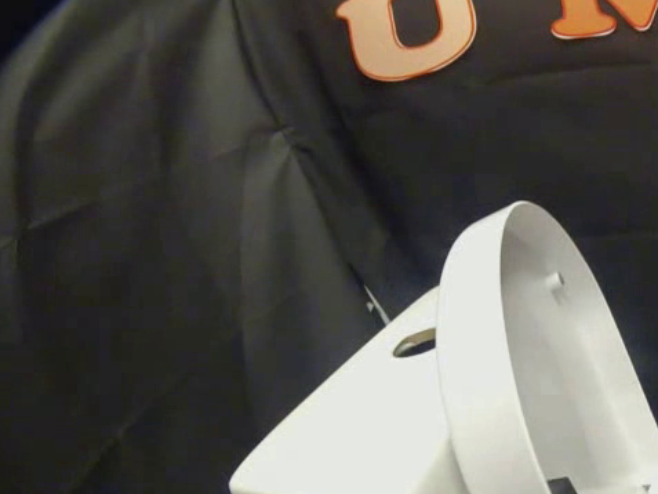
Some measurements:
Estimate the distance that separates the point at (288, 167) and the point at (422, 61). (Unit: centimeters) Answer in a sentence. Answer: I'd say 41 centimetres.
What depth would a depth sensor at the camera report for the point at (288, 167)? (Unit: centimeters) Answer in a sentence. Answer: It's 112 centimetres away.
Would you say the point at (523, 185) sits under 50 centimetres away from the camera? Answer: no
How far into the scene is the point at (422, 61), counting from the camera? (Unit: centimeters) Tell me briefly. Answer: 95 centimetres or so.
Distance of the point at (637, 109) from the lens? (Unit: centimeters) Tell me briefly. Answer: Around 71 centimetres.
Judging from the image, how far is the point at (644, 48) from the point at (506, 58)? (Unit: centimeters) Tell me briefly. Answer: approx 28 centimetres
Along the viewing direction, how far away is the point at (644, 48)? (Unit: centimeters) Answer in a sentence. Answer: The point at (644, 48) sits about 67 centimetres away.
